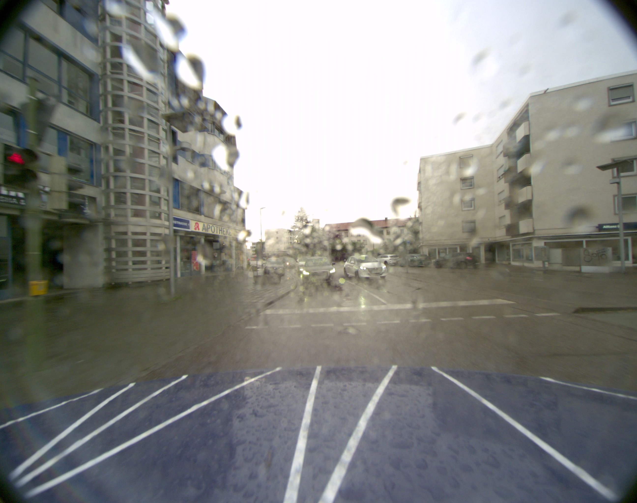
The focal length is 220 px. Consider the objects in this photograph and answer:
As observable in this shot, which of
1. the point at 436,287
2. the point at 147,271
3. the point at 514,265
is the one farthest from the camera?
the point at 514,265

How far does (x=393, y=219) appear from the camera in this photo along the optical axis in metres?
68.7

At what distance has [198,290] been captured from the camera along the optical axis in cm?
1075

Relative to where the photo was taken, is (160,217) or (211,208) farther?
(211,208)

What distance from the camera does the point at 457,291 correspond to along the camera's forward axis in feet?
28.1

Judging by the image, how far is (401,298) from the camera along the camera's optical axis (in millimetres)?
7942

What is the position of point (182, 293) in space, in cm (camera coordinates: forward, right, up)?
(968, -593, -171)

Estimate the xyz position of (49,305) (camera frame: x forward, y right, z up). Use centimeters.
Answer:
(774, -935, -177)

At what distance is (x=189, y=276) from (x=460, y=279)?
1837 centimetres

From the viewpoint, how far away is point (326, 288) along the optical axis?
37.1 ft

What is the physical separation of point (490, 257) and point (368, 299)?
32.0m

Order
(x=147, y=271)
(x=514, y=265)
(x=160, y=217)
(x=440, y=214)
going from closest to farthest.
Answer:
(x=160, y=217) → (x=147, y=271) → (x=514, y=265) → (x=440, y=214)

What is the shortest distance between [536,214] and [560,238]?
2.53 metres

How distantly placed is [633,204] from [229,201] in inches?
1294

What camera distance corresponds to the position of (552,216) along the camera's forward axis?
1819 centimetres

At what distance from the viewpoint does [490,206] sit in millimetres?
27301

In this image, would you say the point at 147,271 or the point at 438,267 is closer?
the point at 147,271

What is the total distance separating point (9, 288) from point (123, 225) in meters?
4.10

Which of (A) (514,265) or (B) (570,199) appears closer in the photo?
(B) (570,199)

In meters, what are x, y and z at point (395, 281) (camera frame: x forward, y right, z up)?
(12.44, 4.19, -1.52)

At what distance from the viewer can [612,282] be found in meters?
10.8

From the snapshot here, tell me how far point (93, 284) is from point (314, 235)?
45314 mm

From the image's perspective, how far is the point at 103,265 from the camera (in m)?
10.9
